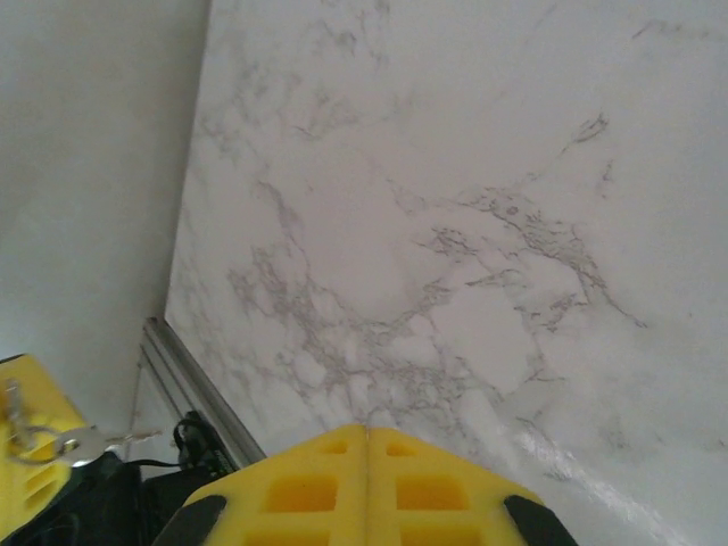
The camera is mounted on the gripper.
**Seen from the camera, which is farther off, the spot at pixel x=375, y=135 or the spot at pixel x=540, y=267? Reply in plain English.**
Measured from the camera, the farther of the spot at pixel x=375, y=135 and the spot at pixel x=540, y=267 is the spot at pixel x=375, y=135.

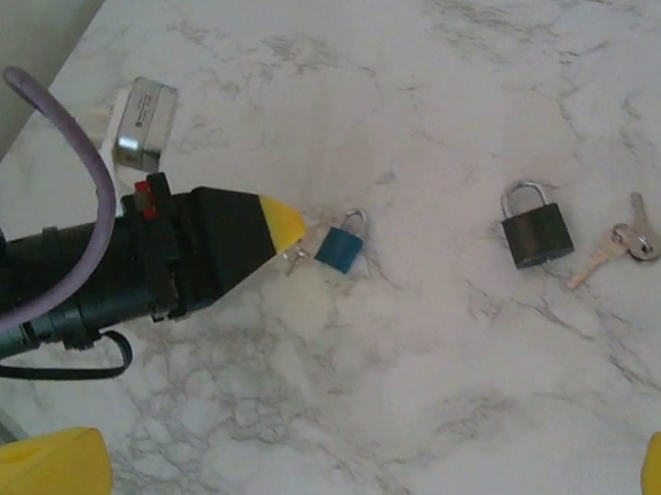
**Seen from the camera, which is farther off, the spot at pixel x=559, y=34 or the spot at pixel x=166, y=215? Reply in plain English.**
Measured from the camera, the farther of the spot at pixel x=559, y=34 and the spot at pixel x=166, y=215 is the spot at pixel x=559, y=34.

